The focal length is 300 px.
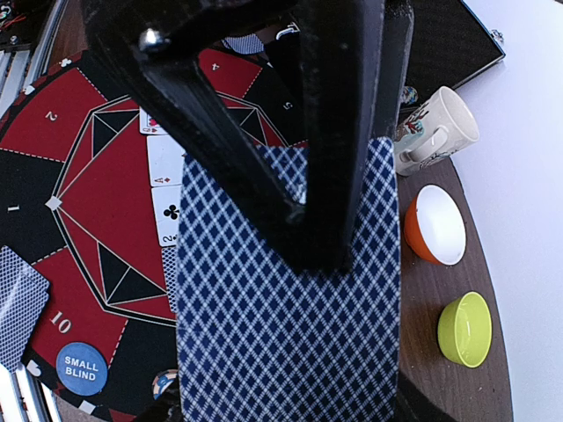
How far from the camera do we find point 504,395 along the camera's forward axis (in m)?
0.416

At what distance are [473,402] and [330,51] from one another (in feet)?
1.923

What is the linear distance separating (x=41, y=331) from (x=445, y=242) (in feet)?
1.670

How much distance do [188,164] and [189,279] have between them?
0.029 meters

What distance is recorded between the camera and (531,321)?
0.416 metres

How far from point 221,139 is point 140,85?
0.022 metres

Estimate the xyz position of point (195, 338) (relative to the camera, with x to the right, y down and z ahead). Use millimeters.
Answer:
(-21, 31, 64)

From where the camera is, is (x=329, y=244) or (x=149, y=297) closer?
(x=329, y=244)

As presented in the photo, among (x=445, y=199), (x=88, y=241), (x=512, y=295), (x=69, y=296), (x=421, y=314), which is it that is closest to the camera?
(x=69, y=296)

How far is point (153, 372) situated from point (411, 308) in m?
0.330

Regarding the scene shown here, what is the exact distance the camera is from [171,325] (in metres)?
0.242

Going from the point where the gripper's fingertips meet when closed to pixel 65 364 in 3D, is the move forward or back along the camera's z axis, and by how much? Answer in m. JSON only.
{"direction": "forward", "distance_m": 0.091}

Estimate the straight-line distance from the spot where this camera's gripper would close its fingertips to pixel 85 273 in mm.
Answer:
223

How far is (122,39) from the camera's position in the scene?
4.9 cm

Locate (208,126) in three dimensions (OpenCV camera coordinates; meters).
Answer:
(-0.017, -0.018, 0.062)

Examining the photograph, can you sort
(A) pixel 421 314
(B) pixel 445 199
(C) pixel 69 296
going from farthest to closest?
(B) pixel 445 199 → (A) pixel 421 314 → (C) pixel 69 296

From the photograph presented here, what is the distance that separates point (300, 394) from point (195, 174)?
62 mm

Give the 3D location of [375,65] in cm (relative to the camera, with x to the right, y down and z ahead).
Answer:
(1.5, -2.4, 4.5)

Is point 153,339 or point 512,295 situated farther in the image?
point 512,295

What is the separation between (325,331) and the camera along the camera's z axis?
6.8 cm

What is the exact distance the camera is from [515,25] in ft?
1.249

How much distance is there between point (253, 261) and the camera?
70mm

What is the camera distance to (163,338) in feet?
0.770

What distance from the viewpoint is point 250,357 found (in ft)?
0.210

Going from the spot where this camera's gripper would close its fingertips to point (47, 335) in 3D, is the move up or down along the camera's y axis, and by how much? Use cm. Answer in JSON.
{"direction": "down", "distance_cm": 5.6}

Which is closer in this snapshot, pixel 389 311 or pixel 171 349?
pixel 389 311

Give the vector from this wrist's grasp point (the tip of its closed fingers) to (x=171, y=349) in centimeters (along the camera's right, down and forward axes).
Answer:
(-10.3, 7.2, 14.3)
